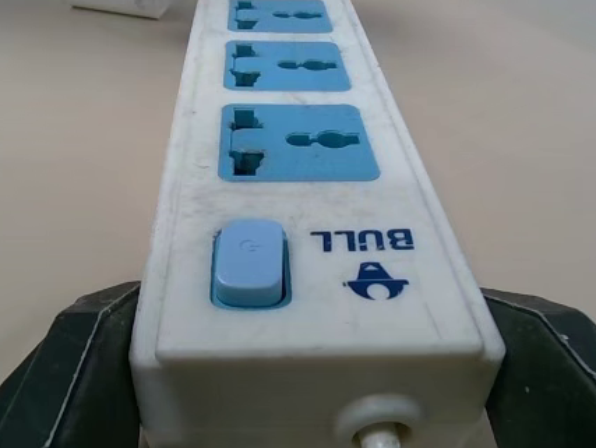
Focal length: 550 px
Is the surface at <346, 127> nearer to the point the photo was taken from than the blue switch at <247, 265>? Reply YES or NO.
NO
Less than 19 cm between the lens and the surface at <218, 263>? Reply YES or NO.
YES
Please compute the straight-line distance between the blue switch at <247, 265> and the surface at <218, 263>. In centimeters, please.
Estimated: 0.4 cm.
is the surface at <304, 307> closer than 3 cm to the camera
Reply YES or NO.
NO
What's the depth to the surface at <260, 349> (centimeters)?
It's about 7.4 cm away.
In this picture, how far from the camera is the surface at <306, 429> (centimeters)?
Maybe 8.5 cm.
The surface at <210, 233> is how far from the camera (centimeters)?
Around 9.2 cm.
